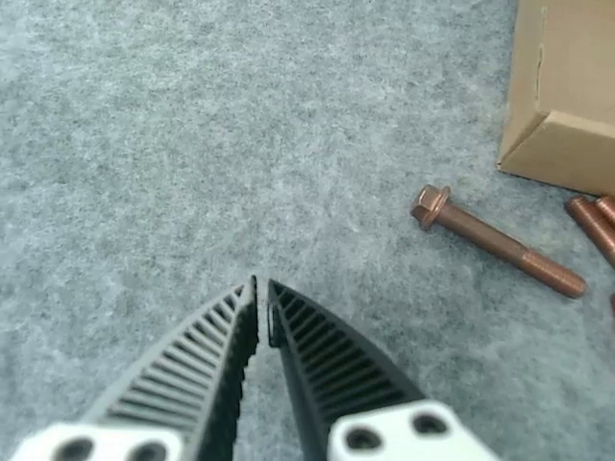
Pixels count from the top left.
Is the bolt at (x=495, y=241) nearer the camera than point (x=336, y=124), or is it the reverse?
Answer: The bolt at (x=495, y=241).
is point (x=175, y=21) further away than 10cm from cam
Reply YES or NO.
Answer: YES.
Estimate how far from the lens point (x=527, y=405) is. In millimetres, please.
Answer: 154mm.
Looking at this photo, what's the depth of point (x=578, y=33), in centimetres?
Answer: 20.8cm.
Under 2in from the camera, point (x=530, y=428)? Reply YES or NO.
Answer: NO.
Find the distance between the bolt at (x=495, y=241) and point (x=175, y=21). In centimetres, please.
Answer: 17.6cm.
